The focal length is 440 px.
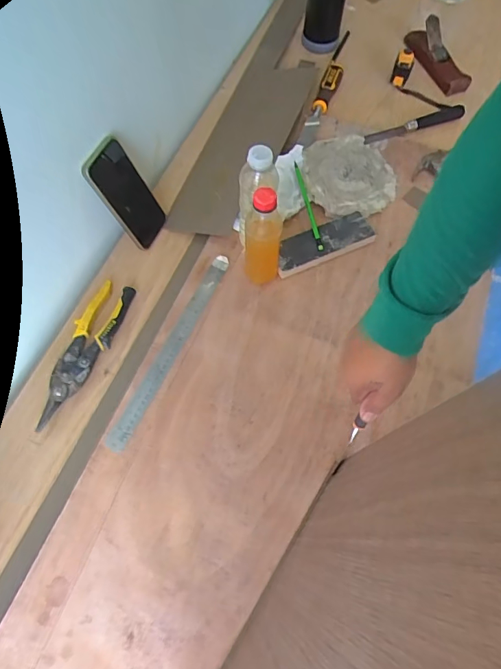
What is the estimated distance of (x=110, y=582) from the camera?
52.7 centimetres

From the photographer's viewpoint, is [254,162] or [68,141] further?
[68,141]

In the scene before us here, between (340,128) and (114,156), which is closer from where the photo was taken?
(114,156)

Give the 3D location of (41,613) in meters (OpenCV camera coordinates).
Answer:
(-0.244, 0.326, 0.513)

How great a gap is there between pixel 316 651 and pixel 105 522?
381 mm

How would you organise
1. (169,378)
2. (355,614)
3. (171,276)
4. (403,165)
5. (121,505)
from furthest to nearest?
(403,165), (171,276), (169,378), (121,505), (355,614)

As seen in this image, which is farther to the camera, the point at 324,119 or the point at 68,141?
the point at 68,141

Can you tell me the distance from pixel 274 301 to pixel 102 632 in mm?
489

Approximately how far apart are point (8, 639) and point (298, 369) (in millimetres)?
481

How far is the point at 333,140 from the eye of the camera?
84.8cm

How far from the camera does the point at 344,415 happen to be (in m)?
0.623

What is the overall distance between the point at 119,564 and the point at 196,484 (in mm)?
129

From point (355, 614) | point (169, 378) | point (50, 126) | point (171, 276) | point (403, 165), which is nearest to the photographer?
point (355, 614)

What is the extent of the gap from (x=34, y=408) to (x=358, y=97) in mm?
869

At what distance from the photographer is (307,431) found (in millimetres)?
614

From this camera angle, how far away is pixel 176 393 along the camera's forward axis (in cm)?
62.7

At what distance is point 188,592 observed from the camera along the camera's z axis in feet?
1.727

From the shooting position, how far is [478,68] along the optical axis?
958mm

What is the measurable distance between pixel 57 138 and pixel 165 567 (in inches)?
68.25

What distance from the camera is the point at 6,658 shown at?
494mm

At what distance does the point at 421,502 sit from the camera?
23.7 centimetres

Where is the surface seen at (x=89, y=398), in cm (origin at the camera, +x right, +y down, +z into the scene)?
(-23.5, 9.3, 64.1)

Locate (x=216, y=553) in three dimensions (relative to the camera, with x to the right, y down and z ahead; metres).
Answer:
(-0.042, 0.271, 0.544)
